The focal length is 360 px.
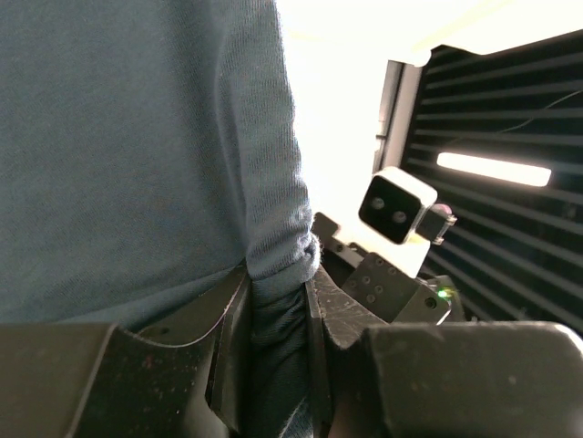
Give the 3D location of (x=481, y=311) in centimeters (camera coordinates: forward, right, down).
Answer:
(266.1, 140.9, 65.7)

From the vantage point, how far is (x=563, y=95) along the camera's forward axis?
2192mm

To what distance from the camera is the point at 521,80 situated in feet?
8.269

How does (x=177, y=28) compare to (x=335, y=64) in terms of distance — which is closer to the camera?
(x=177, y=28)

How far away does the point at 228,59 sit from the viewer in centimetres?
10.3

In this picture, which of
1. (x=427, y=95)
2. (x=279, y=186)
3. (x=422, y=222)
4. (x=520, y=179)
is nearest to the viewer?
(x=279, y=186)

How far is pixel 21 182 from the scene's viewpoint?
130mm

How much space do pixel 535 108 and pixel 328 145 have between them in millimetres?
1524

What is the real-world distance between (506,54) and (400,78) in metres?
1.307

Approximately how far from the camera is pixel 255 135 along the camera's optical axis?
10.5 cm

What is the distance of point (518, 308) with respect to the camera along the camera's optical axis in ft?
7.734

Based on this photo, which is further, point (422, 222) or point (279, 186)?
point (422, 222)

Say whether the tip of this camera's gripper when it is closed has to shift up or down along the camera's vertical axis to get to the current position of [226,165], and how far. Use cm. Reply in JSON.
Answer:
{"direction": "up", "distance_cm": 3.5}

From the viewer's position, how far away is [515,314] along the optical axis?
237.7 centimetres

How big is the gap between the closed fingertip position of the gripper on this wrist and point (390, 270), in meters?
0.102

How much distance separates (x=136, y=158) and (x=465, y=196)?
321.4 cm

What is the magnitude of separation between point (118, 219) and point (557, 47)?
9.793 feet

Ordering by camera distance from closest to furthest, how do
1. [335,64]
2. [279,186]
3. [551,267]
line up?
[279,186] → [335,64] → [551,267]

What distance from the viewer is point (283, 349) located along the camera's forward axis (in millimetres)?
109

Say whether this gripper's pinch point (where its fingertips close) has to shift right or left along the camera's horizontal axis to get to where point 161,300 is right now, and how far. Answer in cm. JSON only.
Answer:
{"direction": "left", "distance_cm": 4.1}

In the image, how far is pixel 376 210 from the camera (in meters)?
0.247

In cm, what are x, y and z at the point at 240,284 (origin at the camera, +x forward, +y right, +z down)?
(11.1, -1.7, 1.9)

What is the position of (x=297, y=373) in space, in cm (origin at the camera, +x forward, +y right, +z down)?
(10.8, 0.1, 4.5)

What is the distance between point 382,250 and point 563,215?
7.953ft

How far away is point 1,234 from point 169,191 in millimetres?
64

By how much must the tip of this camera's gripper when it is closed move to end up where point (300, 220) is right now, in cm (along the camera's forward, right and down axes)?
(-4.2, 0.8, -1.7)
